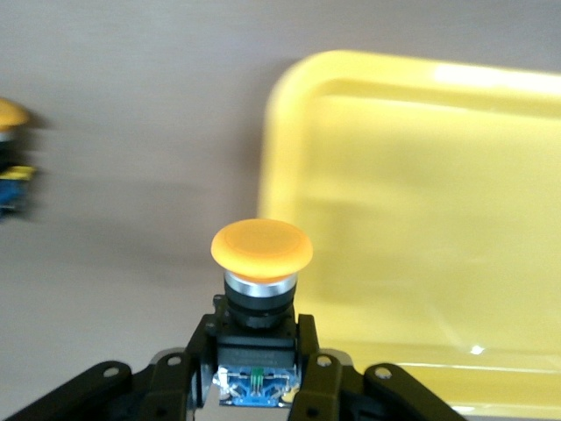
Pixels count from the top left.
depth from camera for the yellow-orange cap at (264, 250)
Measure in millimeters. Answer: 123 mm
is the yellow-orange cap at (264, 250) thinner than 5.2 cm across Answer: Yes
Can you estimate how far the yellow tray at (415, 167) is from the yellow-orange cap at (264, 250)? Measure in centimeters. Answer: 15.3 cm
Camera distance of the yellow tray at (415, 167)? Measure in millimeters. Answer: 232 mm
